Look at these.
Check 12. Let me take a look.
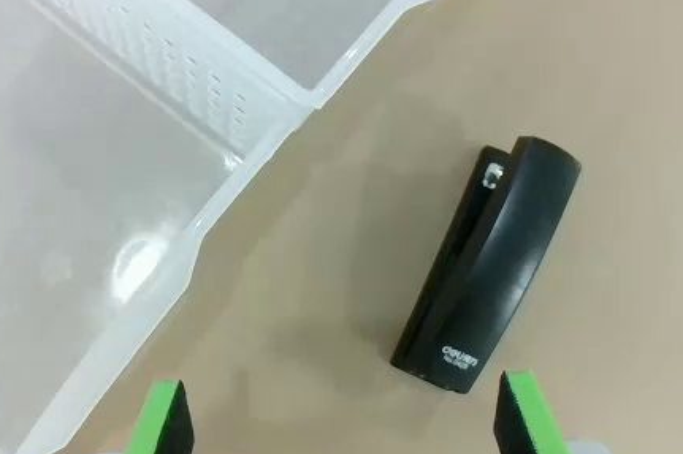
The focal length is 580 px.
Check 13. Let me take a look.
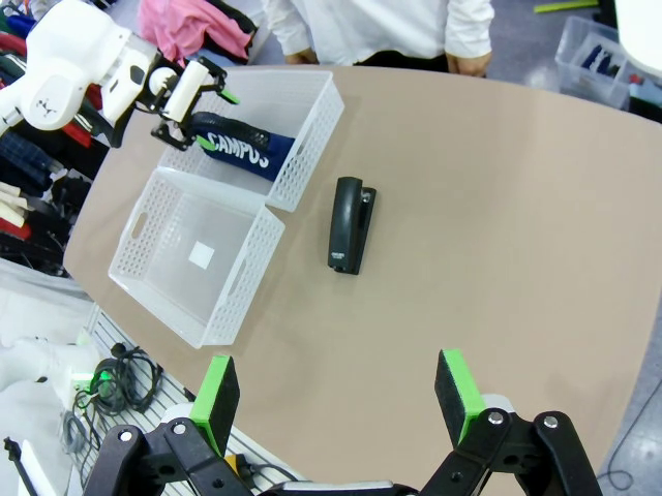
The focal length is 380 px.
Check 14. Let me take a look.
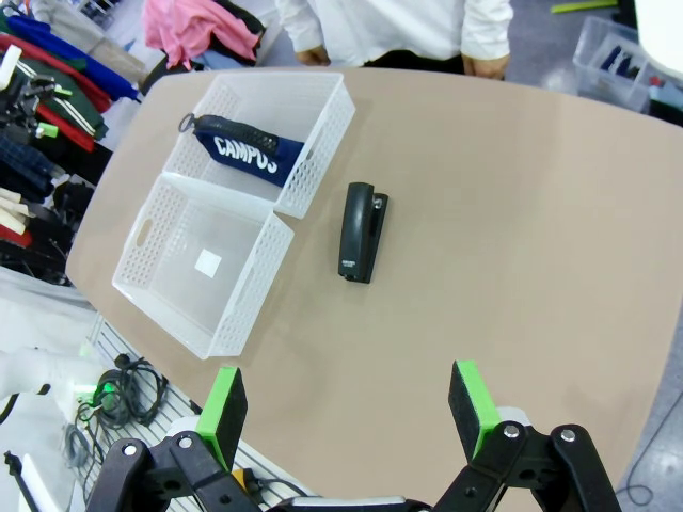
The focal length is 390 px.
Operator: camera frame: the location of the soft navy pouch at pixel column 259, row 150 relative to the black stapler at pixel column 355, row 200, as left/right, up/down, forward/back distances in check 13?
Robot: 13.4 cm to the left, 8.8 cm up and 8.0 cm forward.
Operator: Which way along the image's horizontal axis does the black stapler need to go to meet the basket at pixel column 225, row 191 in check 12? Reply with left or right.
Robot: Left.
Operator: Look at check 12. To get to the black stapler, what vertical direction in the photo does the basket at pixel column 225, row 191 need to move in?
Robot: Down.
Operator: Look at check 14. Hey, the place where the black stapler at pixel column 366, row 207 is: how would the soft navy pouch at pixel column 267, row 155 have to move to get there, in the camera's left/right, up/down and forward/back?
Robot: 13.3 cm to the right, 8.7 cm down and 7.7 cm back.
